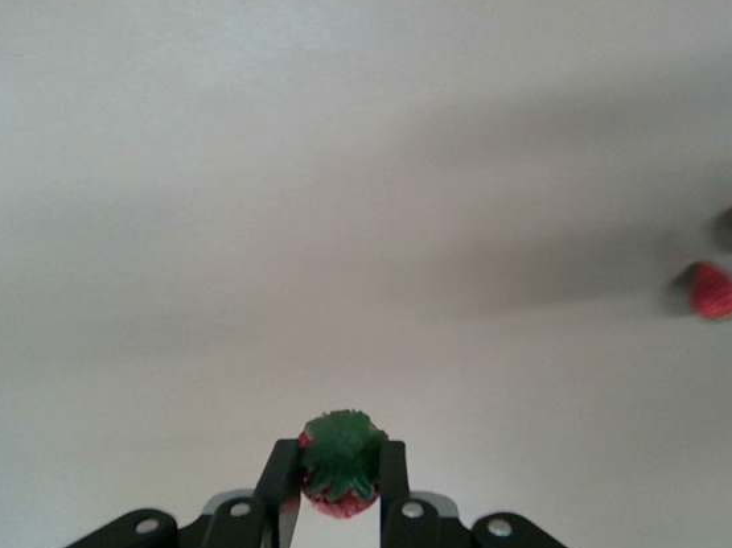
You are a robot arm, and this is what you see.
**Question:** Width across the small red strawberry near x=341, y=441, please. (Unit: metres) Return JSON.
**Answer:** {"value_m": 0.022}

